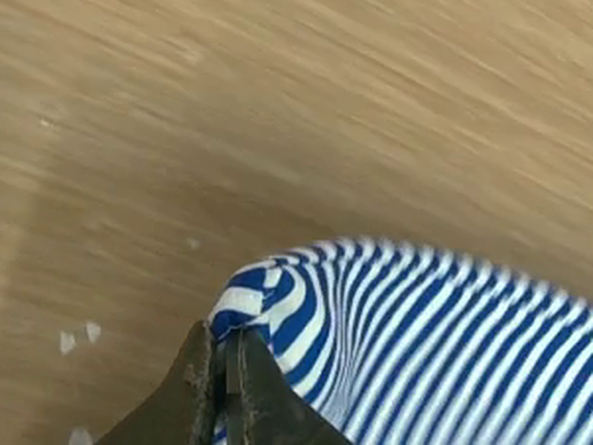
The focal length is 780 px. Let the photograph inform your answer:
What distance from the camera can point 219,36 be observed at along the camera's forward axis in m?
0.300

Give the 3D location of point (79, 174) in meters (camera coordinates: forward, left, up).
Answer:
(0.279, 0.079, 0.017)

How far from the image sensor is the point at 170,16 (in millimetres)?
290

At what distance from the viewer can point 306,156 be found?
12.55 inches

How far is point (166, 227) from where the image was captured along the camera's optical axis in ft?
0.967

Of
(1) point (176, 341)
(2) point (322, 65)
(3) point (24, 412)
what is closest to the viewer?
(3) point (24, 412)

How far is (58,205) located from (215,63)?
0.081 metres

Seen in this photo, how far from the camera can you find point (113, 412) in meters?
0.289

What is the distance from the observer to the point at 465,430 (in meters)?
0.263

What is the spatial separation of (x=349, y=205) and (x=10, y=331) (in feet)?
0.477

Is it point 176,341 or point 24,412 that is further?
point 176,341

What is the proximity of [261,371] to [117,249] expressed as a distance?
17.9 cm

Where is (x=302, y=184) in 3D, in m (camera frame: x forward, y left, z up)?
(0.319, -0.002, 0.015)

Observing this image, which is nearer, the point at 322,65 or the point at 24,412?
the point at 24,412

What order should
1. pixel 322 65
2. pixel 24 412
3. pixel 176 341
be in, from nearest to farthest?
pixel 24 412 < pixel 176 341 < pixel 322 65

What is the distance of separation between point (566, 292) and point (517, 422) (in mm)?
137

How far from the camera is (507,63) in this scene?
0.360m

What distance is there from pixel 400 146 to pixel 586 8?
0.399ft

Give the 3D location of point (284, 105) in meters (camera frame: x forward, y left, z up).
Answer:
(0.313, 0.005, 0.047)

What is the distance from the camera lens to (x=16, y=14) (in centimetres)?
26.6

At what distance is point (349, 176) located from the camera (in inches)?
12.93

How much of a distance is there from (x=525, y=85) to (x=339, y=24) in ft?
0.326
